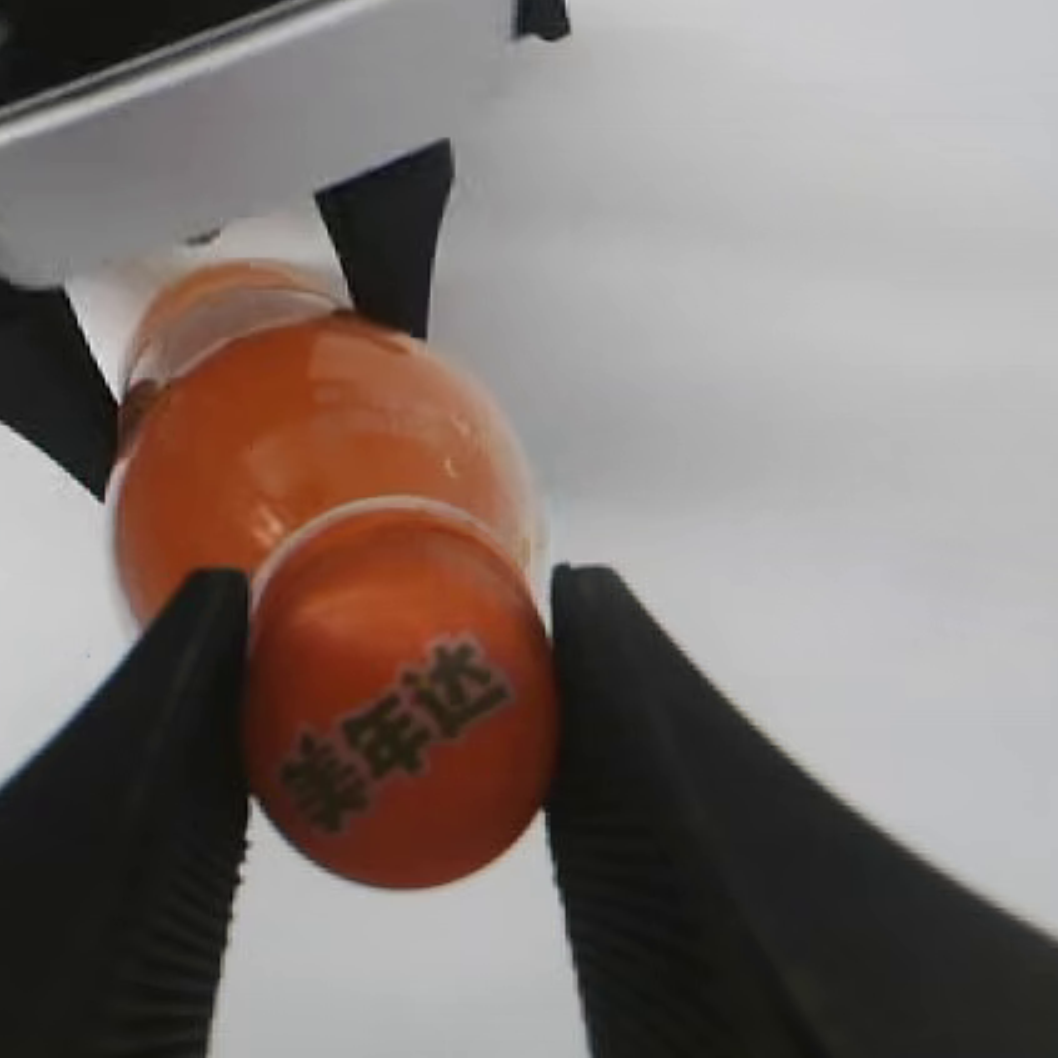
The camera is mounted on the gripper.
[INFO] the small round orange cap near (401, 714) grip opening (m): 0.03
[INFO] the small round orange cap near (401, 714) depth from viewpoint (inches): 4
